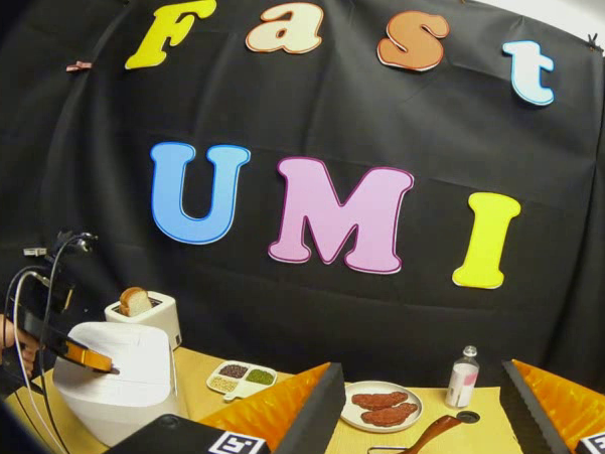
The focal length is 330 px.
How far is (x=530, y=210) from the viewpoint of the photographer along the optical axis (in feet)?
2.525

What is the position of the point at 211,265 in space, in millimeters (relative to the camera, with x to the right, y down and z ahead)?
(-276, 123, 930)

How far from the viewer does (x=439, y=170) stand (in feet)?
2.642

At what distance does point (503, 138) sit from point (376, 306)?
2.207 feet

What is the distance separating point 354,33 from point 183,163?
65.5cm

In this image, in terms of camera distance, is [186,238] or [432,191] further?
[186,238]

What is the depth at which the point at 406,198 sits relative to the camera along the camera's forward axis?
32.43 inches

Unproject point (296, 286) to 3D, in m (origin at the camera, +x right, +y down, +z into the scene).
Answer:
(-0.023, 0.185, 0.896)

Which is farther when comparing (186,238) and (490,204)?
(186,238)

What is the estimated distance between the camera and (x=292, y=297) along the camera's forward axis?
2.958ft

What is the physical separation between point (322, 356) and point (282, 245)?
0.391 metres

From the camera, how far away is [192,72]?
86.7cm

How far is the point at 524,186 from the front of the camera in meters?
0.769

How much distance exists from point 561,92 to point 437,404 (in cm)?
117.8

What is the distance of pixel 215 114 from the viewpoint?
0.878 m

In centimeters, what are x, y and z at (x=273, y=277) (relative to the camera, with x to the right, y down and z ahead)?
(-8.8, 15.7, 90.6)

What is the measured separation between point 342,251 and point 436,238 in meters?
0.259

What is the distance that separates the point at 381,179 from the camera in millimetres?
826

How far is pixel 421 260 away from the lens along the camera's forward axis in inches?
32.61

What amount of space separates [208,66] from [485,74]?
2.825 ft
